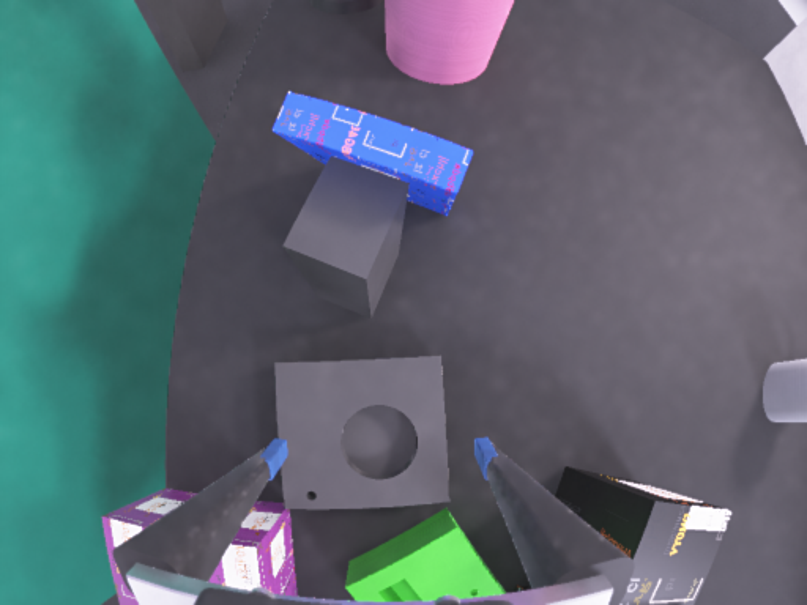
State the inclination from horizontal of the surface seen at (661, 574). 0 deg
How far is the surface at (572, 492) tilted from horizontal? 90 deg
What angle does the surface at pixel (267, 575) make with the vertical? 1 deg
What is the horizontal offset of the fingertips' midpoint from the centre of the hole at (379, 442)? 0.010 m
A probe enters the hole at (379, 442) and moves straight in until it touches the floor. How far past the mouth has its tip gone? 0.013 m
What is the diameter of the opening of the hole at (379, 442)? 0.048 m
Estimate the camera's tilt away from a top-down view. 12 deg
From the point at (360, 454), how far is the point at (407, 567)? 0.080 m
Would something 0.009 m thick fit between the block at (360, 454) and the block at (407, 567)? yes
